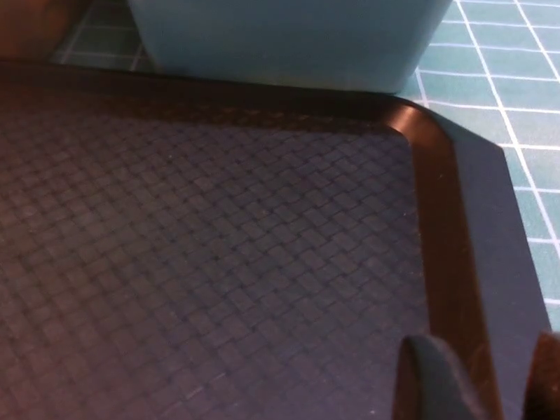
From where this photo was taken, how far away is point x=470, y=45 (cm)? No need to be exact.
46 cm
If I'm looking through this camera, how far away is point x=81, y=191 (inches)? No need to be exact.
13 in
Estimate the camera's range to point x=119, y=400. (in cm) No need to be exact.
24 cm
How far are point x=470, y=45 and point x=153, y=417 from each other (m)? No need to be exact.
0.35 m
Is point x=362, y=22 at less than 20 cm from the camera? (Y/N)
N
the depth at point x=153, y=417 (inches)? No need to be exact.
9 in
